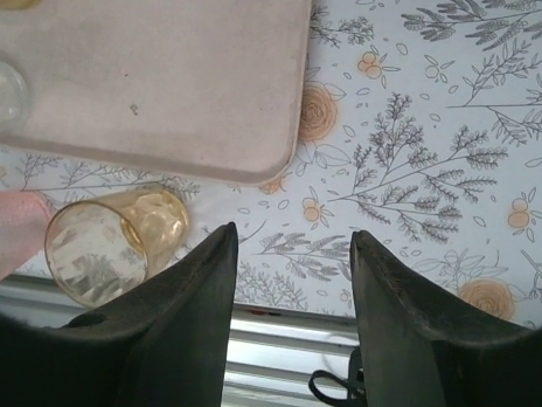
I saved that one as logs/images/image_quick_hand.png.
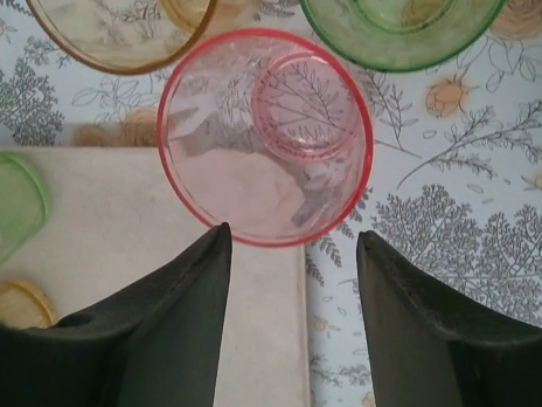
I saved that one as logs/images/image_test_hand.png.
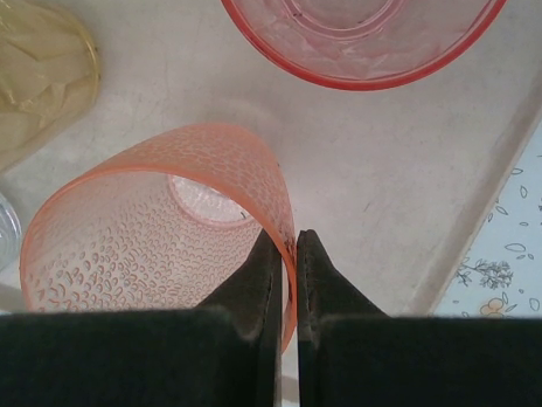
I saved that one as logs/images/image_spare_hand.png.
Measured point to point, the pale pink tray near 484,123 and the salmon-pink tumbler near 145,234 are 16.3 centimetres apart.
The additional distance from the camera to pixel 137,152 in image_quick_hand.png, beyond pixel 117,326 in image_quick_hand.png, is 28.2 centimetres.
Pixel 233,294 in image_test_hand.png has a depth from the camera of 30.6 centimetres.
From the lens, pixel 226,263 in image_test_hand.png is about 14.1 centimetres away.
